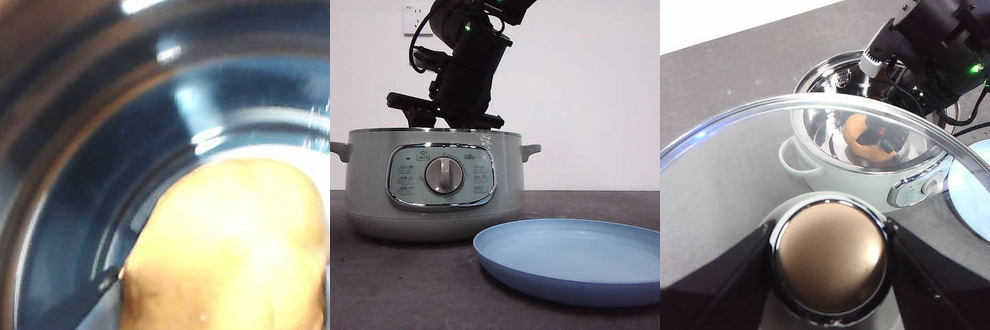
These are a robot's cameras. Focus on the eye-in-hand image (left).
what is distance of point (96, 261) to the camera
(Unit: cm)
Estimated at 18.9 cm.
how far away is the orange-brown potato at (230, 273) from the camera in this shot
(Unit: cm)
Roughly 12.2 cm.
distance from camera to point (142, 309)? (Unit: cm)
Roughly 12.9 cm.
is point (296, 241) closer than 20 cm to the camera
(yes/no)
Yes
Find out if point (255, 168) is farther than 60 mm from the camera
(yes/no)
Yes
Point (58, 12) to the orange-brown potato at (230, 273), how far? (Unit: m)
Approximately 0.087 m.
